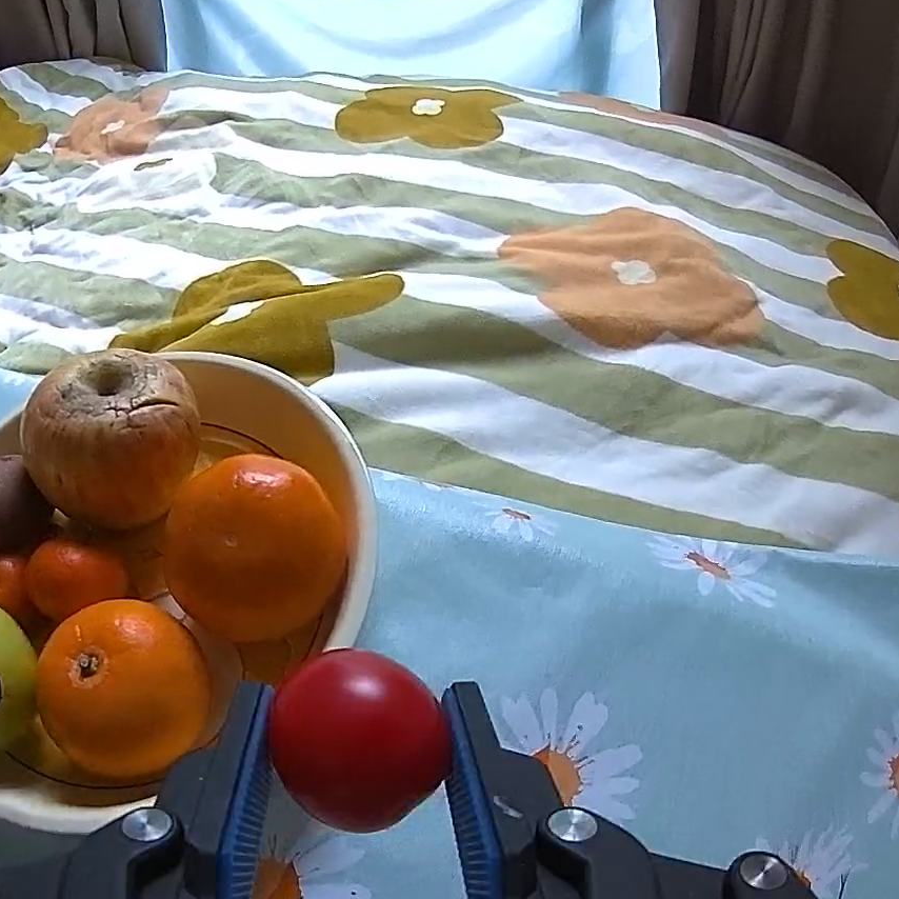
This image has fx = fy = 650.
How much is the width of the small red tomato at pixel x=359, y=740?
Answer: Approx. 2.9 centimeters
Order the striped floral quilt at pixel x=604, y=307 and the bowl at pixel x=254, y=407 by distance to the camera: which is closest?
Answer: The bowl
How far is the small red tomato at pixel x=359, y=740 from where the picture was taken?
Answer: Approx. 9.9 centimeters
